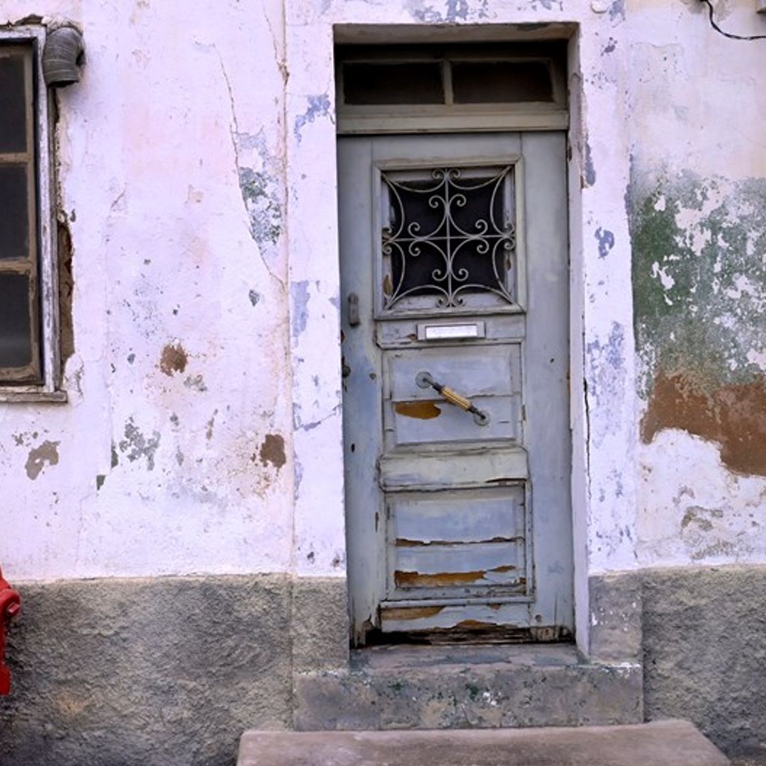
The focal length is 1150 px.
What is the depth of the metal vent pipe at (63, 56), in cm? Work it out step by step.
Edges: (63, 24), (63, 87)
Actual size ≈ 23.9 cm
Size in pixels = 87 − 24 = 63 px
Distance from the camera = focal length × actual size / size in pixels = 1150 × 23.9 / 63 = 436.3 cm
